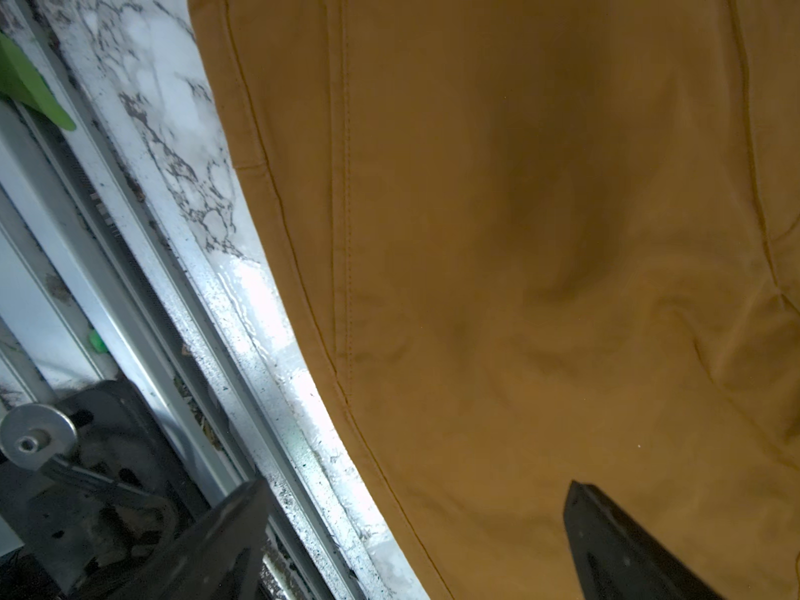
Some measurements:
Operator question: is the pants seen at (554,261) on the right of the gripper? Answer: yep
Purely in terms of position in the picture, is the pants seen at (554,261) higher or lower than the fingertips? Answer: higher
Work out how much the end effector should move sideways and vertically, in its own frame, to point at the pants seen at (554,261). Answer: right: 7 cm, up: 3 cm
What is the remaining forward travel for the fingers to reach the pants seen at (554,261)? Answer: 9 cm
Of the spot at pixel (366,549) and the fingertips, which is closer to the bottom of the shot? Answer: the spot at pixel (366,549)
